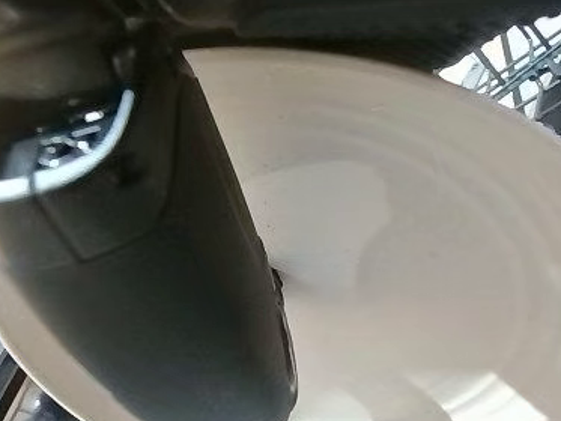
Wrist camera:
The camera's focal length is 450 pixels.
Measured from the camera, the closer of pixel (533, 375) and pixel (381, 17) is pixel (381, 17).
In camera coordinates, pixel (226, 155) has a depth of 6.7 cm.
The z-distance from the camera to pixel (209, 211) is 6.1 cm.
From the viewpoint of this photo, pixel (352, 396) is 17.6 cm away.
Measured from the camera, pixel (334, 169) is 11.5 cm away.
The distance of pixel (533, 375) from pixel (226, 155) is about 13.4 cm.
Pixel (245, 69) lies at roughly 8.1 cm from the camera.
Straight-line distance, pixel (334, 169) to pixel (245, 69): 4.2 cm.
